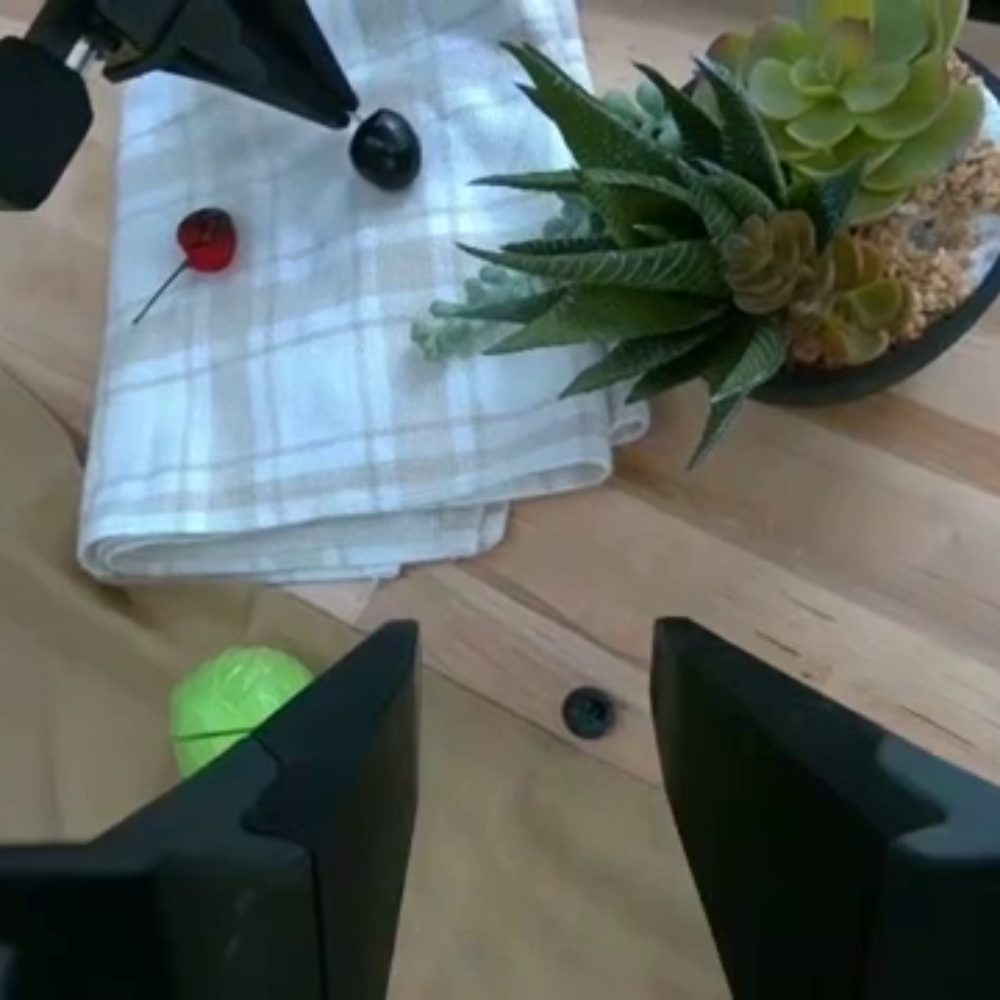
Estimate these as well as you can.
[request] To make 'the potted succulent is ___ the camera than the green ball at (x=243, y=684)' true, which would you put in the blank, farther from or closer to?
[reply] closer to
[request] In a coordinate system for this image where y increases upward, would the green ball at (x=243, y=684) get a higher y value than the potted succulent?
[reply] no
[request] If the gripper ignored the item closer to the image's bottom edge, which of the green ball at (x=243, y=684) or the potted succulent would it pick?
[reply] the potted succulent
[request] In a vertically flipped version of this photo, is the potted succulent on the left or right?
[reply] right
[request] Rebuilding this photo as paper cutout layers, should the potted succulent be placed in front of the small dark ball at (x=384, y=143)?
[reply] yes
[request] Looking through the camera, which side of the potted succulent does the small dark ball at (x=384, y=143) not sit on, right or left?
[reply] right
